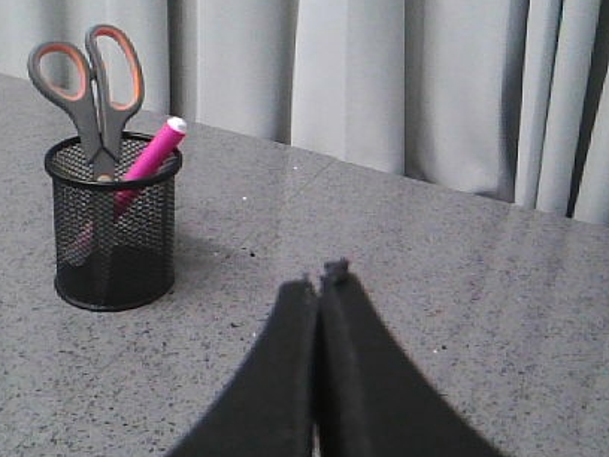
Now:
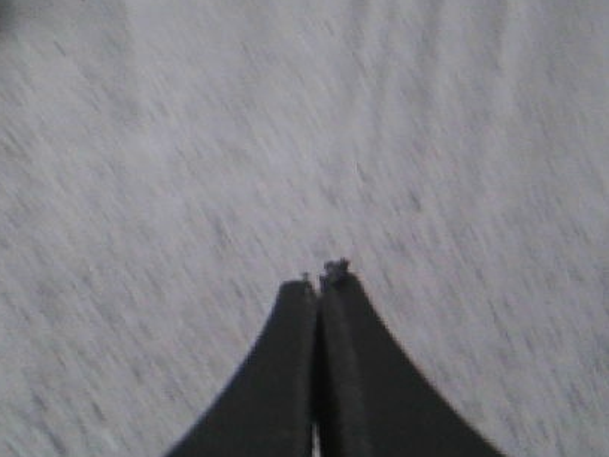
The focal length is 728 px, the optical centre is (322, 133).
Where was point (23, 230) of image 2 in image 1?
out of view
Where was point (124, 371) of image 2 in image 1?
out of view
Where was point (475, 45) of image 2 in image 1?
[565, 401]
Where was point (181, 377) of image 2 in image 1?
out of view
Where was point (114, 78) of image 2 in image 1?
hidden
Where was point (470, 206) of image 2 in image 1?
out of view
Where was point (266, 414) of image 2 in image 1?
on the gripper
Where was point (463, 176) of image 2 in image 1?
out of view
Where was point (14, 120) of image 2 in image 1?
[195, 408]
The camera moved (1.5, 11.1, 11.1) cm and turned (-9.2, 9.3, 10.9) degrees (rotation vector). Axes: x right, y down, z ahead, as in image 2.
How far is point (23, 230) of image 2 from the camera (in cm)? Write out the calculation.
Same point in image 1: out of view, so can't triangulate
Depth ~ 24.5 cm
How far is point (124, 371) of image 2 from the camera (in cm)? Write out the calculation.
Same point in image 1: out of view, so can't triangulate
Depth ~ 19.5 cm
